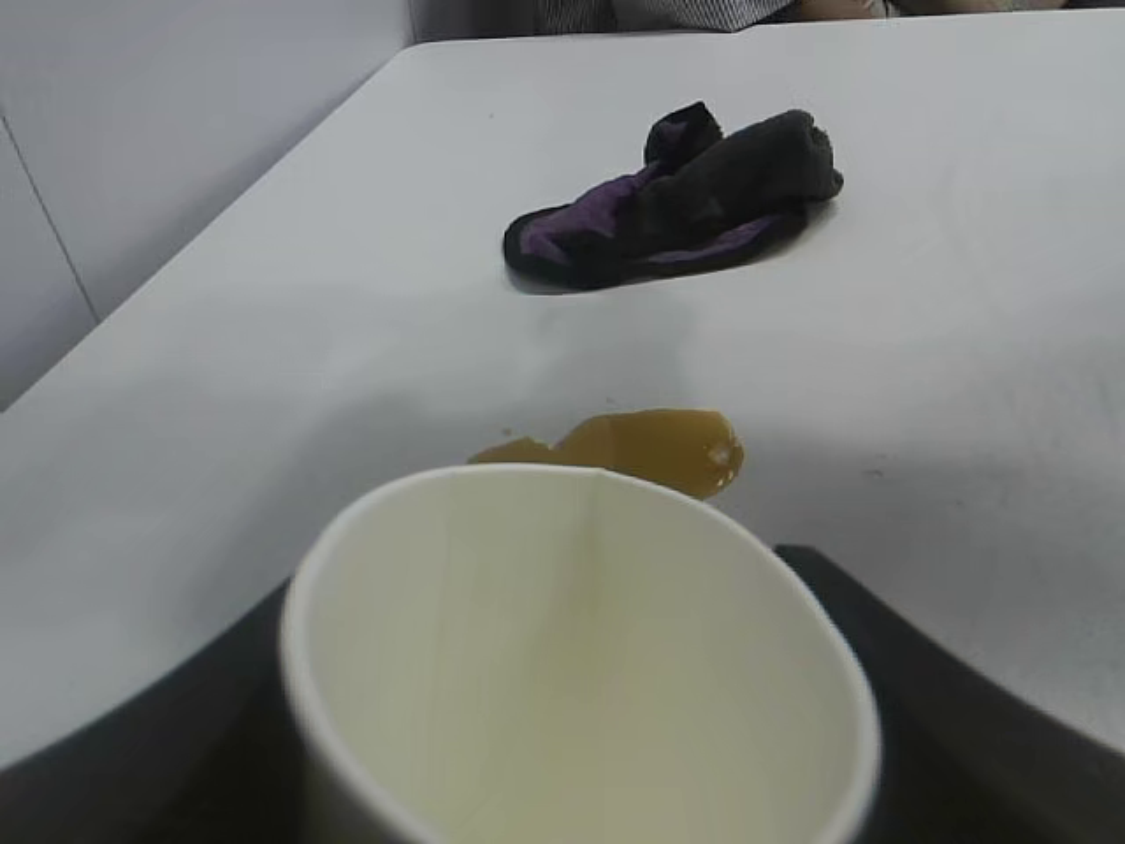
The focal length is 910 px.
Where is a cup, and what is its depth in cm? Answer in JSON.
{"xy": [537, 654], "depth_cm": 12.4}
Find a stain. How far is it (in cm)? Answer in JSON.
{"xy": [689, 452], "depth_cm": 28.8}
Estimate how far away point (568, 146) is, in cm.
49.2
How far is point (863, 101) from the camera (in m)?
0.501
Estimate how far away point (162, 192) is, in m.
0.449
